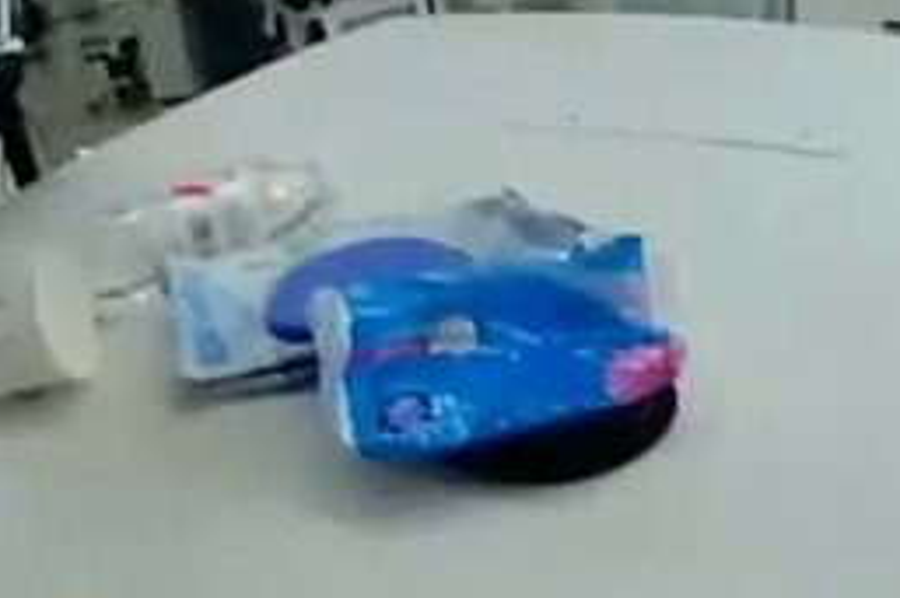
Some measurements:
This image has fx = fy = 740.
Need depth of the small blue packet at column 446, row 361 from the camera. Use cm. I'd estimate 27.2 cm.
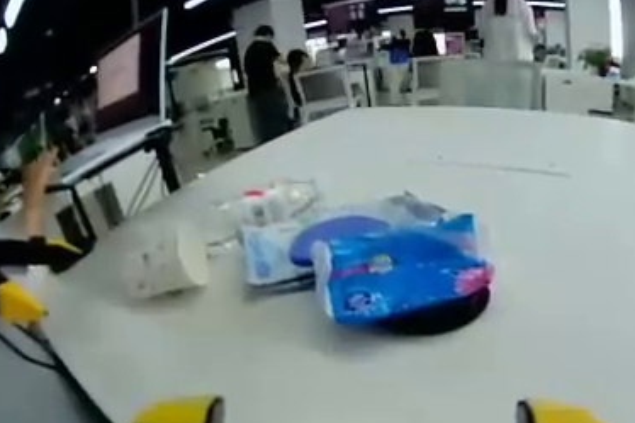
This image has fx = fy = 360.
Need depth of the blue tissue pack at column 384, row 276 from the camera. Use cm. I'd estimate 27.3 cm.
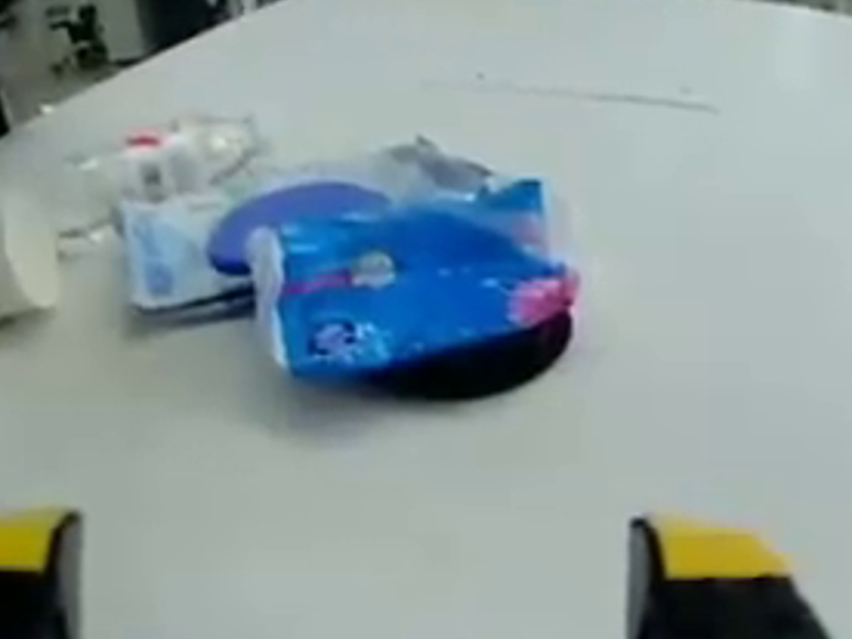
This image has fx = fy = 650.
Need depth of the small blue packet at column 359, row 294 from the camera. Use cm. I'd estimate 27.1 cm.
